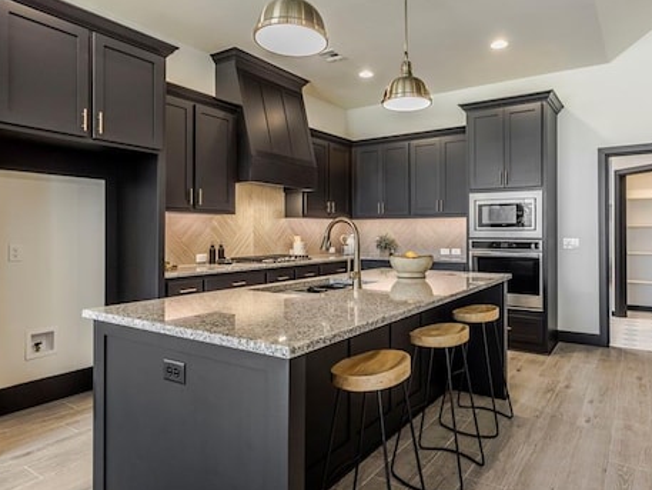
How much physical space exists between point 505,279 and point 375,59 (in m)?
2.78

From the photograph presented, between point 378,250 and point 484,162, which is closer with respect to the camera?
point 484,162

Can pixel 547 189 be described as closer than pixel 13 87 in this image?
No

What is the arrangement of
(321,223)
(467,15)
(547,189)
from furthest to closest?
1. (321,223)
2. (547,189)
3. (467,15)

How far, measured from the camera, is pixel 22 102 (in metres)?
2.78

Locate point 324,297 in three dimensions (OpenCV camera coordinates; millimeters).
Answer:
(1, 254, 2245)

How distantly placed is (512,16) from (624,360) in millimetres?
3370

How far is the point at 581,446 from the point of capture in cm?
258

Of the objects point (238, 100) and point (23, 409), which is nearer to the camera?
point (23, 409)

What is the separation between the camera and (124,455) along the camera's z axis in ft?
6.16

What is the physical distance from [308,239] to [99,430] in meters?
4.30

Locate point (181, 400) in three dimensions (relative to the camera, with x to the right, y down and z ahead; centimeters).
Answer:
(-50, 54, 168)

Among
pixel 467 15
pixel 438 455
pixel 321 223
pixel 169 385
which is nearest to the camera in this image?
pixel 169 385

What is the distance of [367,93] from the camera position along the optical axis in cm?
596

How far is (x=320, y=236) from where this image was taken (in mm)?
6295

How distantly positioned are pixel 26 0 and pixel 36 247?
1650 mm

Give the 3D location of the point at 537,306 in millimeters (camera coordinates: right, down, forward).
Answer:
(2161, 623, 4526)

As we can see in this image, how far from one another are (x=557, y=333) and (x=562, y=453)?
2.76 m

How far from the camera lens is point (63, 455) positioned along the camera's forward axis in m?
2.76

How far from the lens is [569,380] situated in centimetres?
372

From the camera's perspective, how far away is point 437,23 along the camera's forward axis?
153 inches

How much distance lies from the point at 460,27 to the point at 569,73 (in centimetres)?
181

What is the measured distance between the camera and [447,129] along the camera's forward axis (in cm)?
546
